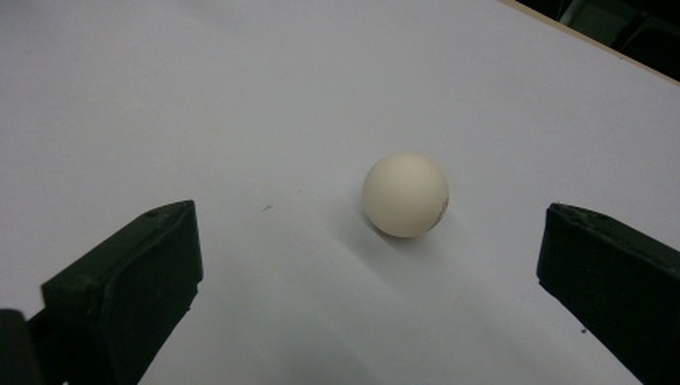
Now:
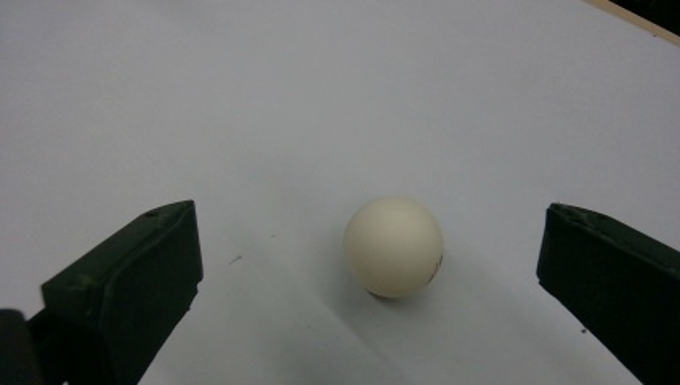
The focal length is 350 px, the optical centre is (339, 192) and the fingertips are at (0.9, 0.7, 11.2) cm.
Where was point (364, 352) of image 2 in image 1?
[377, 286]
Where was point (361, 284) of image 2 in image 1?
[376, 226]
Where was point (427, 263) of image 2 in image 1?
[435, 205]
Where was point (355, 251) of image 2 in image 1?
[372, 196]
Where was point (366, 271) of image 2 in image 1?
[381, 214]
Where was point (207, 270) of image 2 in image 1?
[242, 215]
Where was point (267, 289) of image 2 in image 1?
[293, 232]
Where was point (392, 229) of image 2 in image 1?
[404, 177]
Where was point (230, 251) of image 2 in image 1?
[261, 200]
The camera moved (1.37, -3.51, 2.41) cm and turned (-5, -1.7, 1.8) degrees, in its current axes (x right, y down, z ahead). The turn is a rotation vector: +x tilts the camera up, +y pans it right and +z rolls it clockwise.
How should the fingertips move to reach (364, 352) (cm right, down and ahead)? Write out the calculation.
Same point in image 1: (377, 286)
Lens distortion: small
Without the rotation = (377, 286) rotated by (5, 1.7, -1.8) degrees = (389, 253)
Parallax in y = 253 - 352 = -99 px
Pixels from centre = 253 - 192 = 61 px
Depth = (focal length * move down - pixels from centre * move ahead) / parallax = (350 * (-3.51) - 61 * 2.41) / (-99) = (-1228.5 - 147.01) / (-99) = -1375.51 / (-99) = 13.9 cm
Right of the camera = (x - centre x) * depth / focal length = (364 - 339) * 13.9 / 350 = 1.0 cm
Down from the camera = (y - centre y) * depth / focal length = (352 - 192) * 13.9 / 350 = 6.4 cm
From the fingertips = (right, down, depth) - fingertips = (1.0, 6.4, 13.9) - (0.9, 0.7, 11.2) = (0.1, 5.7, 2.7) cm
Between the fingers? no
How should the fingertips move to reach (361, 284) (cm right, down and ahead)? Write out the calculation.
Same point in image 1: (376, 226)
Lens distortion: small
Without the rotation = (376, 226) rotated by (5, 1.7, -1.8) degrees = (387, 194)
Parallax in y = 194 - 284 = -90 px
Pixels from centre = 194 - 192 = 2 px
Depth = (focal length * move down - pixels from centre * move ahead) / parallax = (350 * (-3.51) - 2 * 2.41) / (-90) = (-1228.5 - 4.82) / (-90) = -1233.32 / (-90) = 13.7 cm
Right of the camera = (x - centre x) * depth / focal length = (361 - 339) * 13.7 / 350 = 0.9 cm
Down from the camera = (y - centre y) * depth / focal length = (284 - 192) * 13.7 / 350 = 3.6 cm
From the fingertips = (right, down, depth) - fingertips = (0.9, 3.6, 13.7) - (0.9, 0.7, 11.2) = (0.0, 2.9, 2.5) cm
Between the fingers? no
